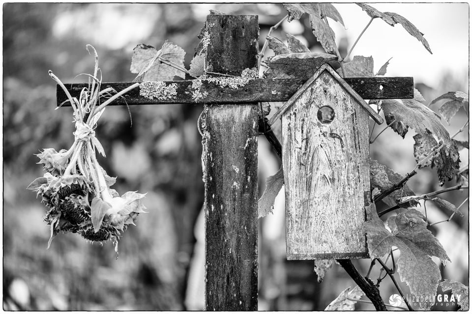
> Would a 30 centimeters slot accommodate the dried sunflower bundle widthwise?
Yes
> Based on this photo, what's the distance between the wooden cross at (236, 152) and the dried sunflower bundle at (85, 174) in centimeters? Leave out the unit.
25.2
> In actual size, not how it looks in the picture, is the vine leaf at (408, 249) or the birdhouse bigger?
birdhouse
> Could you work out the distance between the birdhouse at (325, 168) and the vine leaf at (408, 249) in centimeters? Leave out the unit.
19.2
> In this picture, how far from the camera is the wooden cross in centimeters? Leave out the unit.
114.2
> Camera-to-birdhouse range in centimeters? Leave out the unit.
113.7
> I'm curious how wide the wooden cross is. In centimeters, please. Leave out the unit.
59.3
